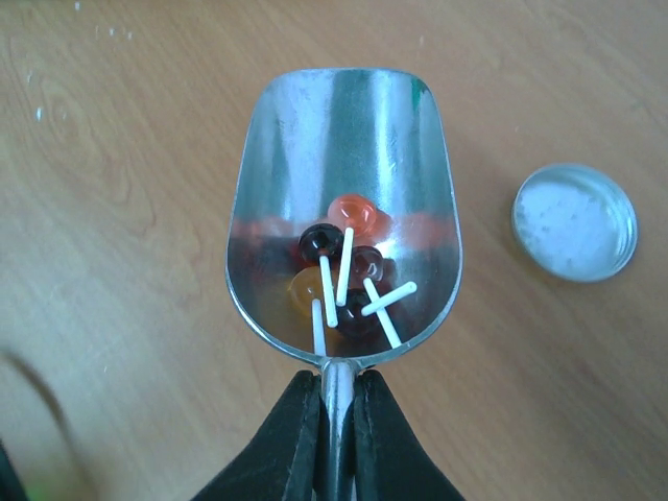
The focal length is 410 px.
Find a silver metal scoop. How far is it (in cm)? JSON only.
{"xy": [332, 133], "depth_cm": 13.2}
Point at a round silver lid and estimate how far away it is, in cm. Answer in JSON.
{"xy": [574, 218], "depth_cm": 29.1}
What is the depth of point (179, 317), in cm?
26.6
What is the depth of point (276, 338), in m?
0.090
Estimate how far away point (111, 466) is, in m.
0.240
